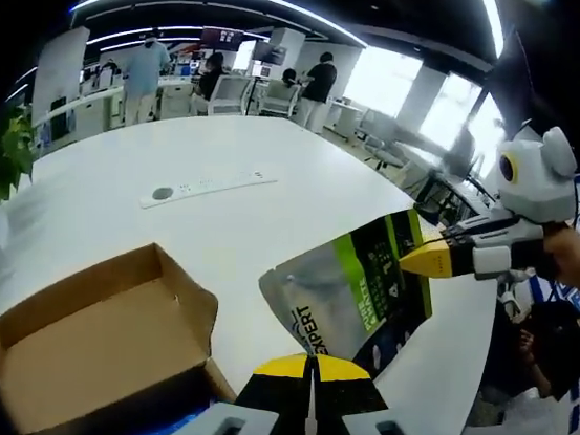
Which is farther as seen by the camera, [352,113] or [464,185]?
[352,113]

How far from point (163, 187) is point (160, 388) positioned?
37.3 centimetres

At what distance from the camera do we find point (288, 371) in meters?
0.075

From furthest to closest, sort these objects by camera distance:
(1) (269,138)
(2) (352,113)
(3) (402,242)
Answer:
(2) (352,113)
(1) (269,138)
(3) (402,242)

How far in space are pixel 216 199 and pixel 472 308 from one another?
0.560 m

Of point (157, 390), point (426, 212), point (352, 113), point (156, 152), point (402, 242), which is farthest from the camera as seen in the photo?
point (352, 113)

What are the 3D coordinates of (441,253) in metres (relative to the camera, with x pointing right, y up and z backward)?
(0.113, -0.023, -0.137)

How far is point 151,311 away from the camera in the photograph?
15.1 centimetres

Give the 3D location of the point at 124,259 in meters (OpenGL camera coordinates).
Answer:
(-0.180, -0.035, -0.186)

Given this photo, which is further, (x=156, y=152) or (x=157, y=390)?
(x=156, y=152)

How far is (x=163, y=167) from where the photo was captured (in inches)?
17.12

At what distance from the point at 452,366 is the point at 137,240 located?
1.649 feet

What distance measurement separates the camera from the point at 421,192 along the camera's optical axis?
839 millimetres

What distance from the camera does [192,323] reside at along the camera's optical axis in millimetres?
129

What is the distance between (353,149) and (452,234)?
12.985 feet

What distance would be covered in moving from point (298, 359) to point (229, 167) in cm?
46.5

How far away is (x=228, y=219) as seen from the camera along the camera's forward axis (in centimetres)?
34.4

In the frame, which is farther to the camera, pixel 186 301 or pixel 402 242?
pixel 402 242

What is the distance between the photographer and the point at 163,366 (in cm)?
9.4

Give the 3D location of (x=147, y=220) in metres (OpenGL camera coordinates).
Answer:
(-0.226, 0.004, -0.299)

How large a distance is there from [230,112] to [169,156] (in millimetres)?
2114

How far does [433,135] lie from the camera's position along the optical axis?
3.331m

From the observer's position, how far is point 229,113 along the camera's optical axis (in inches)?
89.32
